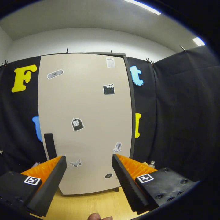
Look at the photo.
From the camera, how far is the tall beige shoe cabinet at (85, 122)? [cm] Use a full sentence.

From where the picture was taken, the tall beige shoe cabinet at (85, 122) is about 31.9 centimeters away.

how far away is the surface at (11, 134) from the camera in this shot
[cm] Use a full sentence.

The surface at (11, 134) is at a depth of 56.5 centimeters.

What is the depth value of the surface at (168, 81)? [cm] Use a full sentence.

Judging by eye, the surface at (168, 81) is 96.9 centimeters from the camera.

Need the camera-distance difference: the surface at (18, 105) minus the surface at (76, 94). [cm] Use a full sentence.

The depth of the surface at (18, 105) minus the depth of the surface at (76, 94) comes out to 30.8 centimeters.

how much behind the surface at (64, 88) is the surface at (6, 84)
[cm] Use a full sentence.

How much farther the surface at (6, 84) is than the surface at (64, 88) from the camera: 25.9 centimeters.

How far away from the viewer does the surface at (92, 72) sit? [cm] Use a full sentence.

Along the camera's viewing axis, the surface at (92, 72) is 33.5 centimeters out.

